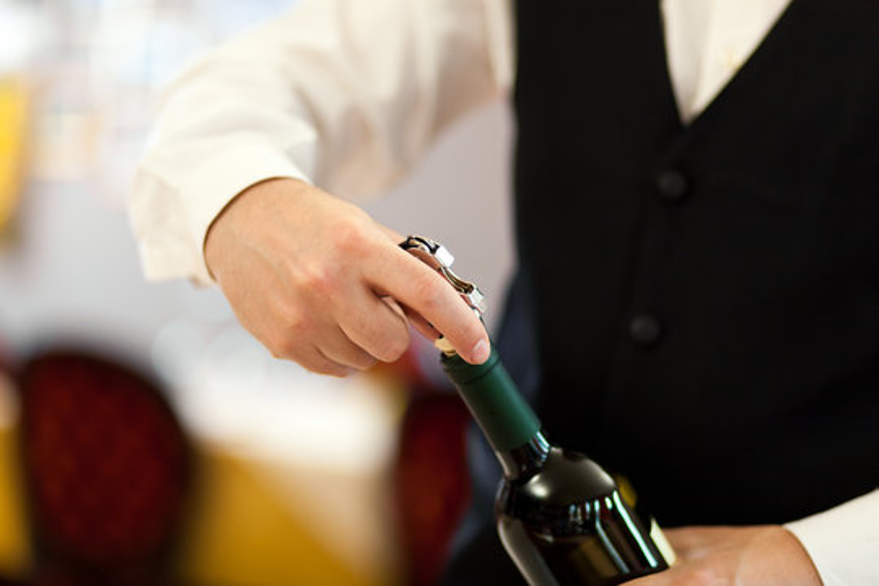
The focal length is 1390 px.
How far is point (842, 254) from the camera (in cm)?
92.3
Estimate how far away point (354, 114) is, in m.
1.104
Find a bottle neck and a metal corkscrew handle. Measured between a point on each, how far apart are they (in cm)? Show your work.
Bottle neck: pixel (500, 414), depth ≈ 82.5 cm
Metal corkscrew handle: pixel (443, 269), depth ≈ 79.8 cm
Gap in the image plane ≈ 9.2 cm
Depth gap = 82.5 - 79.8 = 2.7 cm
Straight-line distance = √(gap in the image plane² + depth gap²) = √(9.2² + 2.7²) = 9.6 cm
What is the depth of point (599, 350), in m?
1.051
